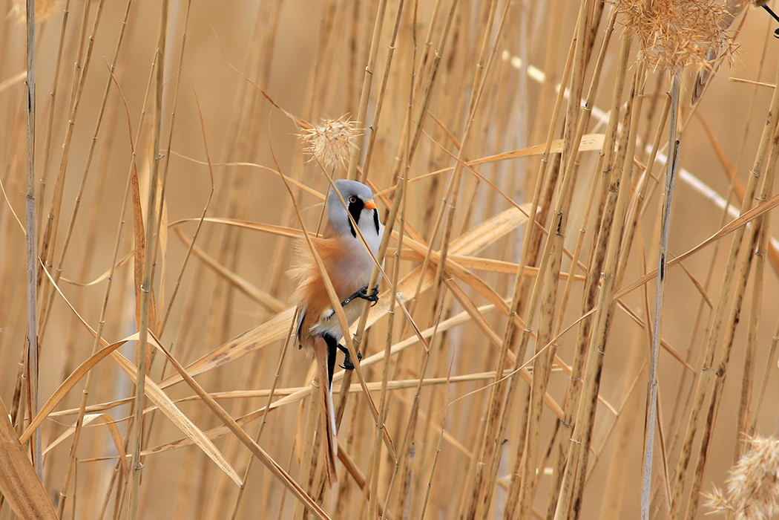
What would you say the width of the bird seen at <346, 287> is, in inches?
about 1.8 inches
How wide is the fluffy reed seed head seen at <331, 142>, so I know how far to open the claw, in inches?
about 0.9 inches
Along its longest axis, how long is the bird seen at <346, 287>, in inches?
about 6.0 inches
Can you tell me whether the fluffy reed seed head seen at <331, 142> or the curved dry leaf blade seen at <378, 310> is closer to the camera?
the fluffy reed seed head
